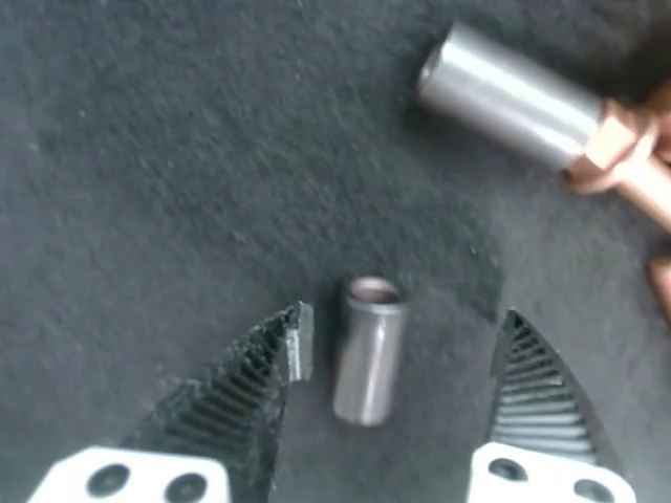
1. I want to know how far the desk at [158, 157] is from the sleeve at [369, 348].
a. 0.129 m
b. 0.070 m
b.
